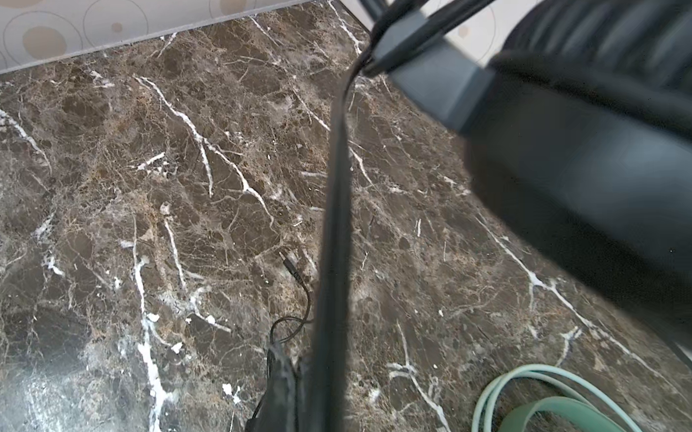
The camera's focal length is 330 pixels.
When the surface at <302, 405> and the surface at <258, 192> are compared by distance to the camera, the closer is the surface at <302, 405>.
How much farther the surface at <373, 187> is than the surface at <313, 276> from the camera: 8.3 centimeters.
The z-distance from the camera to the surface at <663, 394> is 46.3 centimeters.
The straight-line distance between the surface at <302, 405> and the surface at <48, 43> is 66.6 centimeters.
The range from the camera to the surface at <547, 402> is 36.6 centimeters.
